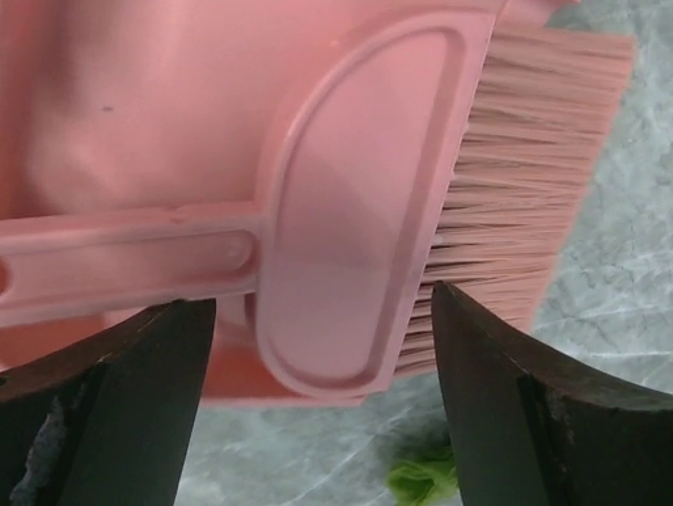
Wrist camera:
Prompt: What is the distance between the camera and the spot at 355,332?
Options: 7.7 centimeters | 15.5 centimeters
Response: 15.5 centimeters

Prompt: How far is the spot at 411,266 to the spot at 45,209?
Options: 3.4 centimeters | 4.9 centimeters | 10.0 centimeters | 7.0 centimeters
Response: 10.0 centimeters

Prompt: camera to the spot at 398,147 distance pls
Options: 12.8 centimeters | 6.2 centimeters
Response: 12.8 centimeters

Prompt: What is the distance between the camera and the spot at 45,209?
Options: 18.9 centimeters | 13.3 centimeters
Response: 13.3 centimeters

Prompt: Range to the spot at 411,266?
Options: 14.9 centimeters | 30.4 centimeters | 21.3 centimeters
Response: 14.9 centimeters

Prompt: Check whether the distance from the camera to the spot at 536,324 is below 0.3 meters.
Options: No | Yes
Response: Yes

